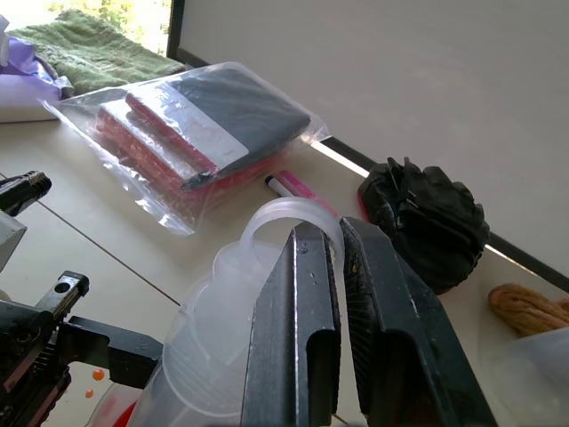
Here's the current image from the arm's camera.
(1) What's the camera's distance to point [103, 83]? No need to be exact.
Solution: 48 cm
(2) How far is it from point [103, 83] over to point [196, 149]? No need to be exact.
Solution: 21 cm
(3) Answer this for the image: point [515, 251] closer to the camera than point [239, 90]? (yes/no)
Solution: No
